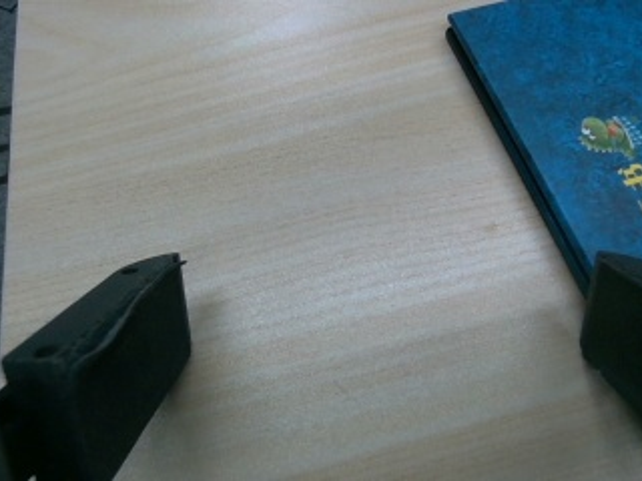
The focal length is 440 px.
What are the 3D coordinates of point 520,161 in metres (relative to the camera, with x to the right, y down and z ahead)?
(0.055, -0.022, 0.116)

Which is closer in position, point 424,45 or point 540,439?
point 540,439

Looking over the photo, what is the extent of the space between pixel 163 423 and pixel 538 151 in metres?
0.112

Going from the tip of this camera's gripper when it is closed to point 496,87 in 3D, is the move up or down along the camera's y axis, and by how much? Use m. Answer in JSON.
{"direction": "up", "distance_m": 0.051}

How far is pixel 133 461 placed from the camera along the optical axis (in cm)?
9.4

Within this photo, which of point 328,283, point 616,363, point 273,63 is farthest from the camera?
point 273,63

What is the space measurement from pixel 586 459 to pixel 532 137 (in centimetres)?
7.9

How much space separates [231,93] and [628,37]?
0.397 feet

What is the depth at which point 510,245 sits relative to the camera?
4.21 inches

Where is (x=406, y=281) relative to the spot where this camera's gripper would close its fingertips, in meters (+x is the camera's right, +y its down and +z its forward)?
(0.003, 0.002, -0.008)

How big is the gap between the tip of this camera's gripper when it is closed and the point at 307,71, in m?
0.066

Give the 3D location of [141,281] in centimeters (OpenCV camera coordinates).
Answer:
(-3.0, 0.7, 7.5)

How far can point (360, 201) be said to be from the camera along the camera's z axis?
11.4cm

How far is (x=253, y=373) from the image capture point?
3.87 inches

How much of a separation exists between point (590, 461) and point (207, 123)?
0.126 m

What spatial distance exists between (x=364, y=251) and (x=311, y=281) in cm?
1.5

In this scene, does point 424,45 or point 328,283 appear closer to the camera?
point 328,283

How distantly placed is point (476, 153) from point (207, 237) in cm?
7.5

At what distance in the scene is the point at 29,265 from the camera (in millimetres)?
112

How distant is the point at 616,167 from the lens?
108 mm

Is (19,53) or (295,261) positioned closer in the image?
(295,261)

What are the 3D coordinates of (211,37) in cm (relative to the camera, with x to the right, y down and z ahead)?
(-3.4, -6.4, 13.9)

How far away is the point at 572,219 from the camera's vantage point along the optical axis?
0.103m

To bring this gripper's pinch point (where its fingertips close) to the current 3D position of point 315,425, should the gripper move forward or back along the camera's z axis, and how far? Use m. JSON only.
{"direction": "back", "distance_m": 0.019}

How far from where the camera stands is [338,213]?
0.113 metres

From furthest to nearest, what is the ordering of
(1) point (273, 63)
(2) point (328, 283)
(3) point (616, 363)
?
(1) point (273, 63) → (2) point (328, 283) → (3) point (616, 363)

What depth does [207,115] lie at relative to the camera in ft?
0.417
